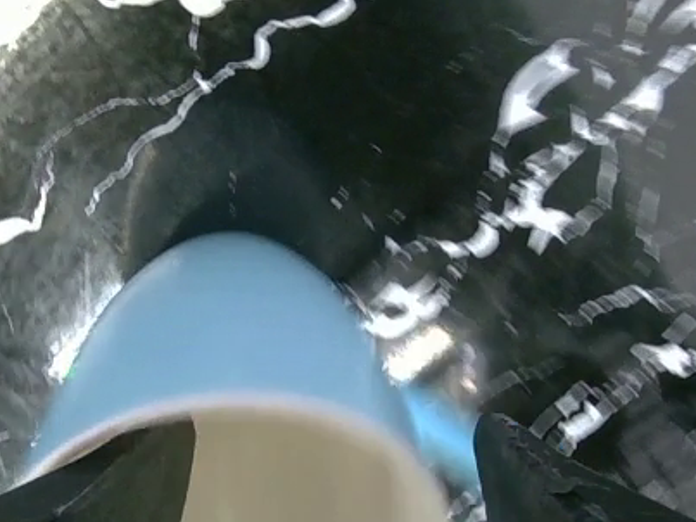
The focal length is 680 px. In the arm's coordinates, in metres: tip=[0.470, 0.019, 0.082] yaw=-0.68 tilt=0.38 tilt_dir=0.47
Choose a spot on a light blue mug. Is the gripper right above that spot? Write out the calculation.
Light blue mug: at (235, 358)
Going straight down, the gripper lands at: (298, 293)
Error right in the image ≈ -0.020 m
Error up in the image ≈ 0.034 m, after correcting for the viewing angle (in raw pixels, the point is below the landing spot)
Image right, in the arm's axes = (cos(yaw), sin(yaw)) = (cos(-0.68), sin(-0.68)) = (0.778, -0.629)
Image up, in the arm's axes = (-sin(yaw), cos(yaw)) = (0.629, 0.778)
Move = error right × image right + error up × image up = -0.020 × (0.778, -0.629) + 0.034 × (0.629, 0.778) = (0.006, 0.039) m
New position = tip + move = (0.470, 0.019) + (0.006, 0.039) = (0.476, 0.058) m
Length of the move = √(0.006² + 0.039²) = 0.039 m
Lined up (within 0.02 m)? 0.039 ≥ 0.02, so no
